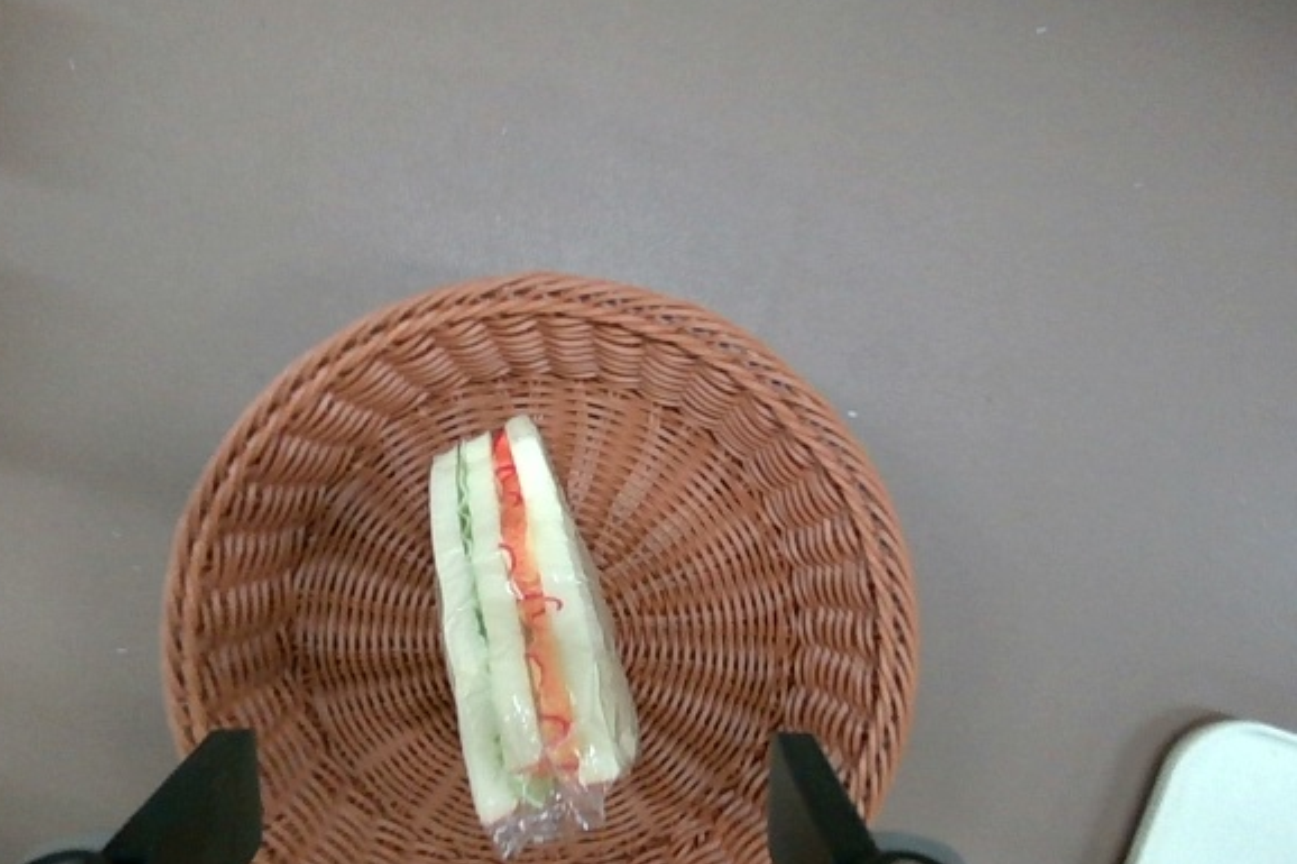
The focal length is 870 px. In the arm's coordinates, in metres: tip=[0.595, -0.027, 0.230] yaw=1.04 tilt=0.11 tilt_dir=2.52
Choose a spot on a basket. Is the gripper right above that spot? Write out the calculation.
Basket: at (759, 524)
Spot straight below the gripper: (543, 599)
Gap right in the picture ≈ 0.091 m
Gap up in the picture ≈ 0.014 m
Picture right, in the arm's axes = (cos(yaw), sin(yaw)) = (cos(1.04), sin(1.04)) = (0.506, 0.862)
Picture up, in the arm's axes = (-sin(yaw), cos(yaw)) = (-0.862, 0.506)
Move = gap right × picture right + gap up × picture up = 0.091 × (0.506, 0.862) + 0.014 × (-0.862, 0.506) = (0.034, 0.086) m
Target = tip + move = (0.595, -0.027) + (0.034, 0.086) = (0.629, 0.059) m
Distance to move = √(0.034² + 0.086²) = 0.092 m
Lined up (within 0.02 m)? 0.092 ≥ 0.02, so no
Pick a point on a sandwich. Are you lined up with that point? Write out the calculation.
Sandwich: at (526, 624)
Spot straight below the gripper: (543, 599)
Gap right in the picture ≈ -0.006 m
Gap up in the picture ≈ -0.008 m
Picture right, in the arm's axes = (cos(yaw), sin(yaw)) = (cos(1.04), sin(1.04)) = (0.506, 0.862)
Picture up, in the arm's axes = (-sin(yaw), cos(yaw)) = (-0.862, 0.506)
Move = gap right × picture right + gap up × picture up = -0.006 × (0.506, 0.862) + (-0.008) × (-0.862, 0.506) = (0.004, -0.009) m
Target = tip + move = (0.595, -0.027) + (0.004, -0.009) = (0.599, -0.036) m
Distance to move = √(0.004² + (-0.009)²) = 0.010 m
Lined up (within 0.02 m)? 0.010 < 0.02, so yes
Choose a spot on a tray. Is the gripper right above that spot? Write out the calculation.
Tray: at (1230, 838)
Spot straight below the gripper: (543, 599)
Gap right in the picture ≈ 0.313 m
Gap up in the picture ≈ -0.139 m
Picture right, in the arm's axes = (cos(yaw), sin(yaw)) = (cos(1.04), sin(1.04)) = (0.506, 0.862)
Picture up, in the arm's axes = (-sin(yaw), cos(yaw)) = (-0.862, 0.506)
Move = gap right × picture right + gap up × picture up = 0.313 × (0.506, 0.862) + (-0.139) × (-0.862, 0.506) = (0.278, 0.199) m
Target = tip + move = (0.595, -0.027) + (0.278, 0.199) = (0.873, 0.172) m
Distance to move = √(0.278² + 0.199²) = 0.342 m
Lined up (within 0.02 m)? 0.342 ≥ 0.02, so no
